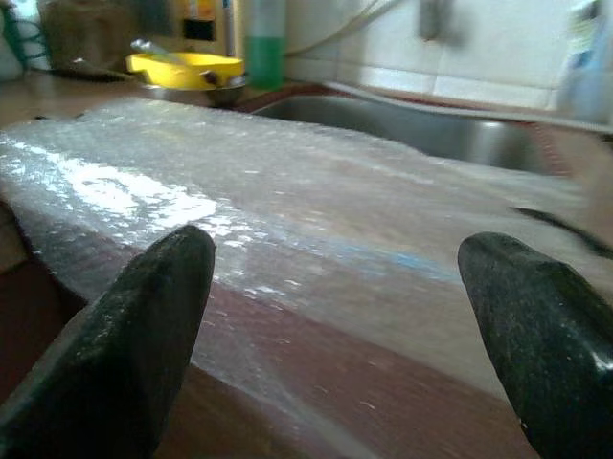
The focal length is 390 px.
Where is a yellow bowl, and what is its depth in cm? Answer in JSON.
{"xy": [163, 74], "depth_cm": 50.5}
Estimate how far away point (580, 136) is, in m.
0.53
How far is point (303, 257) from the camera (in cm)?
24.7
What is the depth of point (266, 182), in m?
0.28
